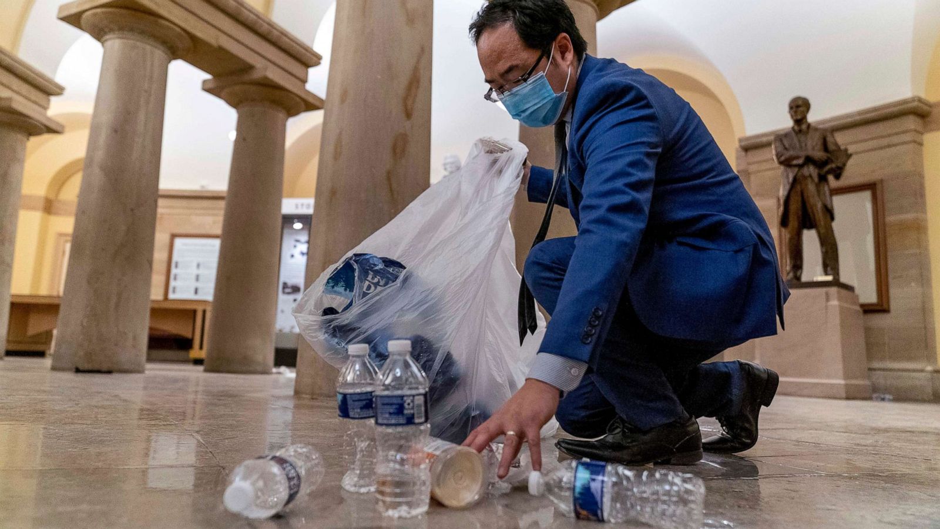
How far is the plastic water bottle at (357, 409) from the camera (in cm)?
133.9
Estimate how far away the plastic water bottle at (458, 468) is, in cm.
113.6
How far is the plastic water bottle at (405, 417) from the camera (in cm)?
115.1
